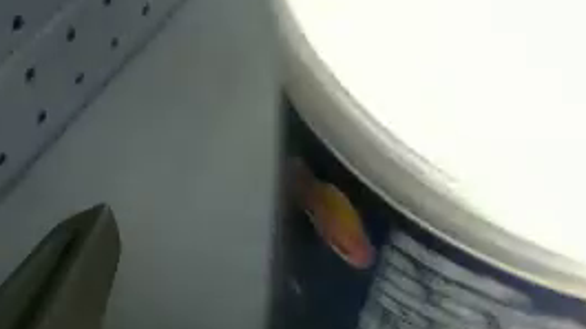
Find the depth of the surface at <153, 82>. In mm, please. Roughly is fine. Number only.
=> 349
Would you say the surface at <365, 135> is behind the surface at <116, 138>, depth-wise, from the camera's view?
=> no
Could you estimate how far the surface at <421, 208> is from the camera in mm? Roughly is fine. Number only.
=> 64
